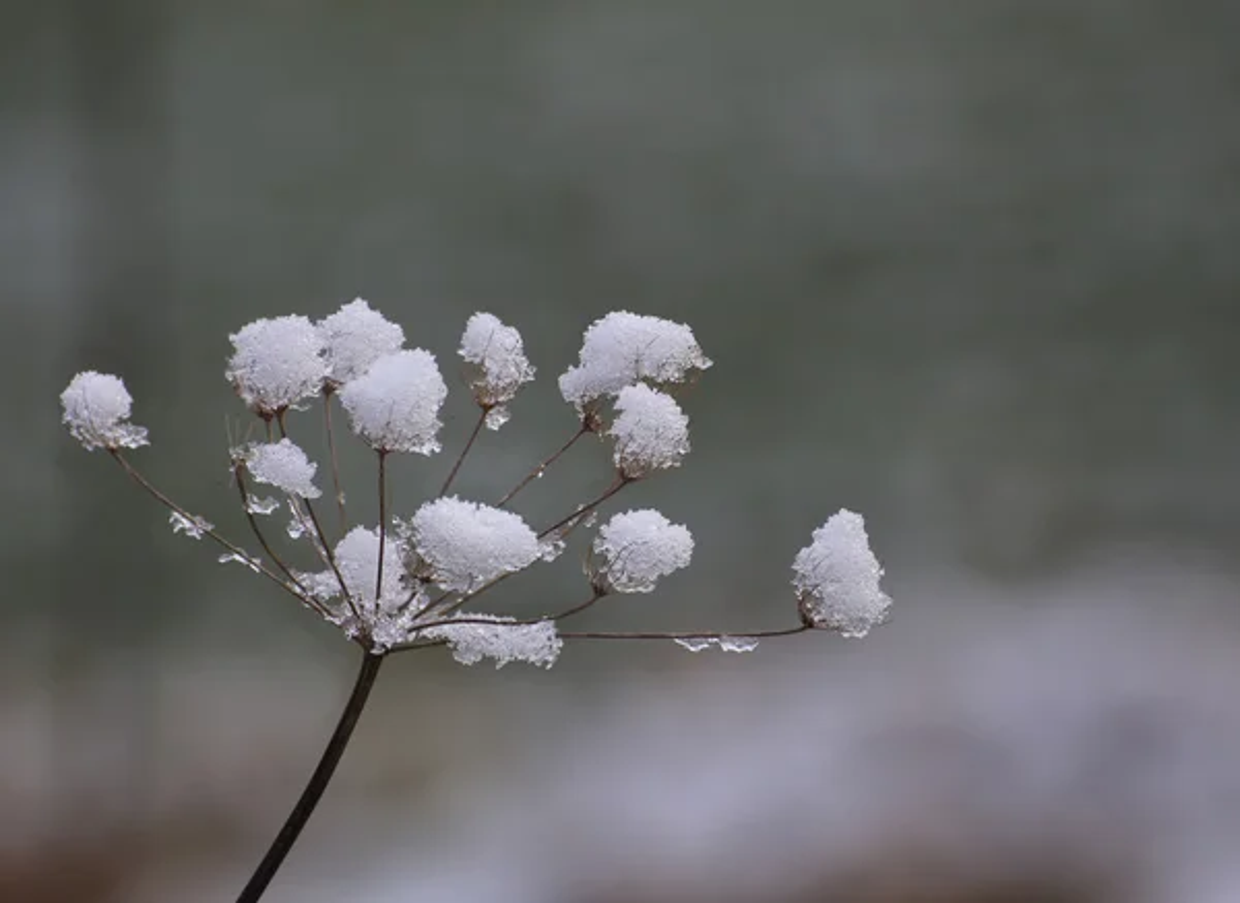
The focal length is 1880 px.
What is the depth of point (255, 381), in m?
0.193
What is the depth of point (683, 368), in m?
0.201
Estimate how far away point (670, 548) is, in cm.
19.1
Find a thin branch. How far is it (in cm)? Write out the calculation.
Location: (197, 519)
Opposite edges: (108, 451), (304, 600)
Apparent size = √((304 - 108)² + (600 - 451)²) = 246 px
True size ≈ 2.5 cm
Distance = focal length × true size / apparent size = 1880 × 2.5 / 246 = 19.1 cm
